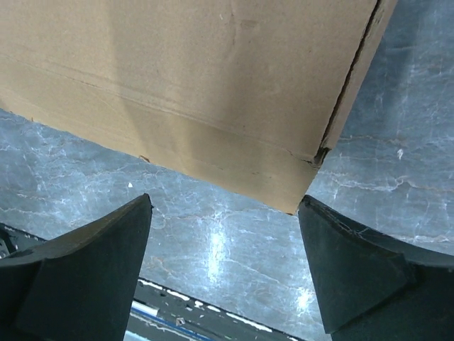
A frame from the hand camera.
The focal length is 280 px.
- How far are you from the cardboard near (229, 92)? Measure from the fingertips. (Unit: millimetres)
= 62
